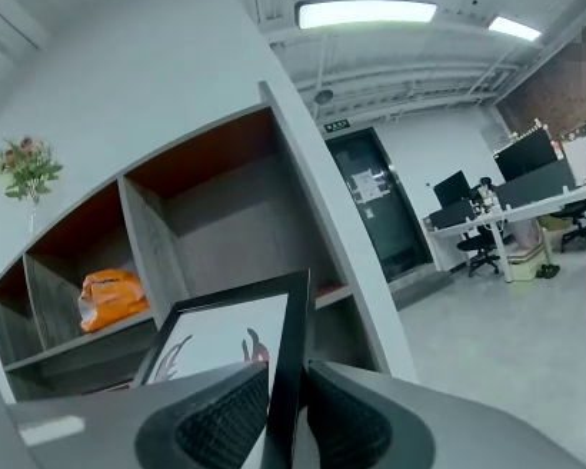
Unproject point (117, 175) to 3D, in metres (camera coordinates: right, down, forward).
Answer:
(-0.264, -0.097, 0.271)

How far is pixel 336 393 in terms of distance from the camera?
76 millimetres

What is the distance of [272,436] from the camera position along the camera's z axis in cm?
8.3

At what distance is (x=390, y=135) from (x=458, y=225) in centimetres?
184.2

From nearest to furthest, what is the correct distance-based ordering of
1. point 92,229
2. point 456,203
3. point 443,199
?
point 92,229 → point 456,203 → point 443,199

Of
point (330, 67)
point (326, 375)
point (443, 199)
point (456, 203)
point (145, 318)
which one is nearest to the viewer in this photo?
point (326, 375)

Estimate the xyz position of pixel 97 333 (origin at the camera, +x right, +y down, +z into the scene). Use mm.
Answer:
(-294, 142, 233)

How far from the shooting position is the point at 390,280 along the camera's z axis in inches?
119.26

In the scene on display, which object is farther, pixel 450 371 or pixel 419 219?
pixel 419 219

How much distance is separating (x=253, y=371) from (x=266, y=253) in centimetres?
29.8

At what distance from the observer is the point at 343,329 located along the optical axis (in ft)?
1.172

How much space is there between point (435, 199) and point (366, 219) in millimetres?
1181

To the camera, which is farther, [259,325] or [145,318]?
[145,318]

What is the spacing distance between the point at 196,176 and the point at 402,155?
366.2 cm

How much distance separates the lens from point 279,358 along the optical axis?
4.45 inches

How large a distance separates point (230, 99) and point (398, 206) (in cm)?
332.0

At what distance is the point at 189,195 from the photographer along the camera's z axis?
0.401 m

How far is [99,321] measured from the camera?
23.1cm

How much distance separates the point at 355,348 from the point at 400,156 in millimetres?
3632

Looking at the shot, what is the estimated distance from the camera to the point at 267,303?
14.2 cm

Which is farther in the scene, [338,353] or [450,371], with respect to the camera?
[450,371]

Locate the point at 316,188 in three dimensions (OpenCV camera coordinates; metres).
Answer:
(0.029, -0.058, 0.267)

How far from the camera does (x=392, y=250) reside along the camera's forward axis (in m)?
3.150
